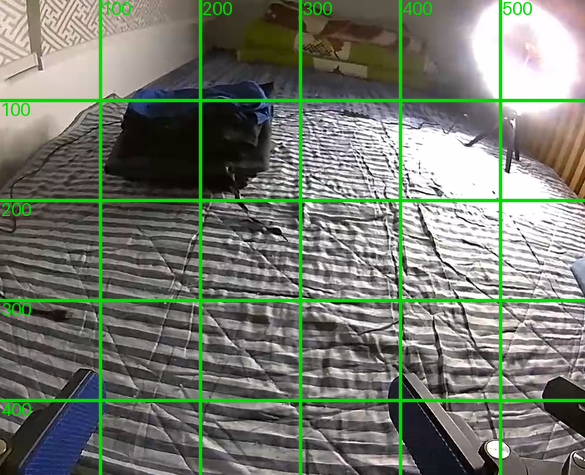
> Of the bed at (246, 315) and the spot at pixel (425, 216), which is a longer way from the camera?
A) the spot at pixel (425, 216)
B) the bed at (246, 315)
A) the spot at pixel (425, 216)
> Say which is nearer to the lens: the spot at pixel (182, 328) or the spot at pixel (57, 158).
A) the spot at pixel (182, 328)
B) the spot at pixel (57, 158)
A) the spot at pixel (182, 328)
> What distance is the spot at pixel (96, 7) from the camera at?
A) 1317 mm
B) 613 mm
B) 613 mm
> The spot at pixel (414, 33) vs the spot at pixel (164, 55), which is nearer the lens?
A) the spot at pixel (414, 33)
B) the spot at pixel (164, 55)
B) the spot at pixel (164, 55)
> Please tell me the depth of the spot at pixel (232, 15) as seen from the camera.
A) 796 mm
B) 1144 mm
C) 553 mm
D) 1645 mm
D) 1645 mm
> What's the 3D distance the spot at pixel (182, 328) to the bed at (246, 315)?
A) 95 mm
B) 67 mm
B) 67 mm
